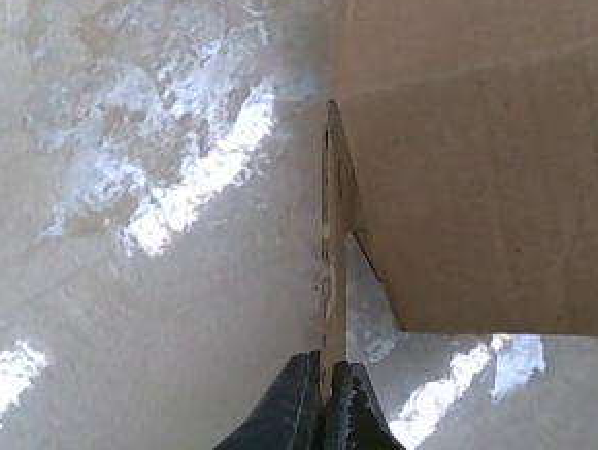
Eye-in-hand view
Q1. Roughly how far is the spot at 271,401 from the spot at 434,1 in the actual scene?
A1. 2.6 inches

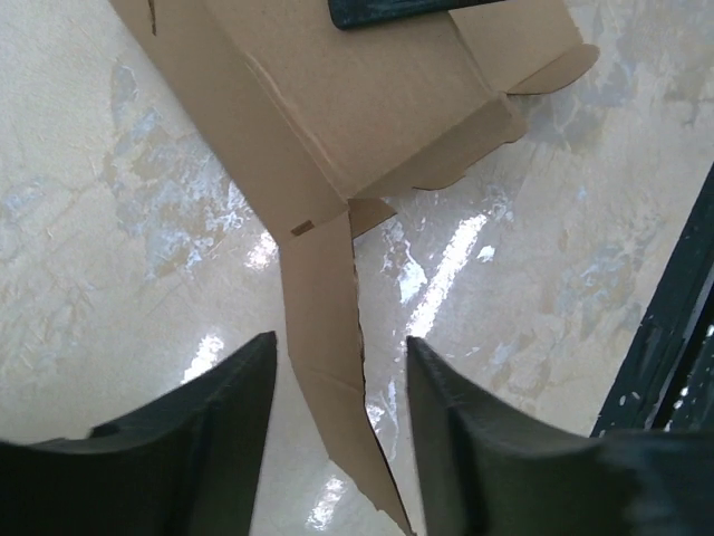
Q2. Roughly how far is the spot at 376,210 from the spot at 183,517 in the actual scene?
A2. 7.6 inches

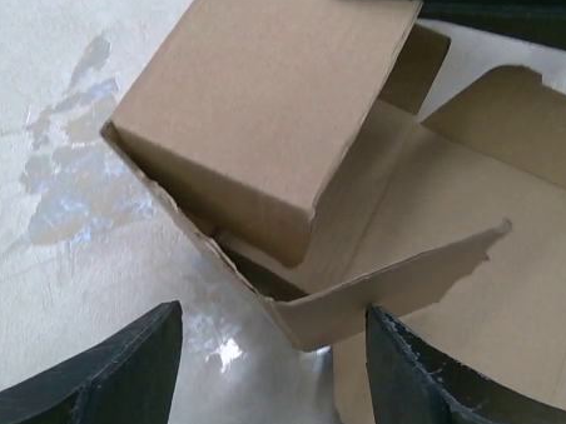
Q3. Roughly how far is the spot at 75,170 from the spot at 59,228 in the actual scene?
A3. 1.1 inches

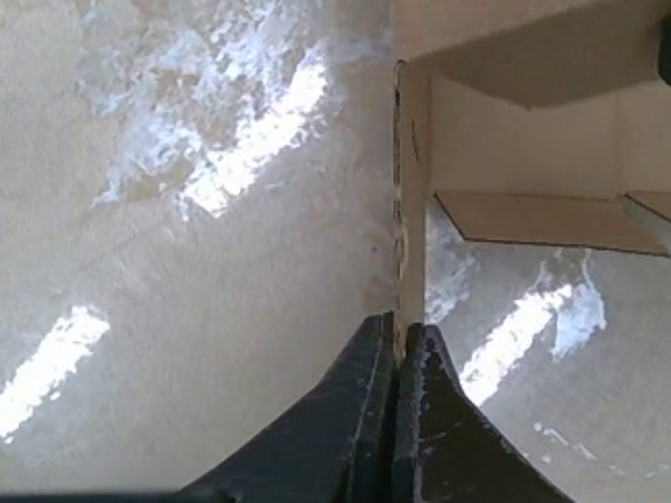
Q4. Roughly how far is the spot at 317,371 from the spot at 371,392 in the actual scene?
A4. 5.2 inches

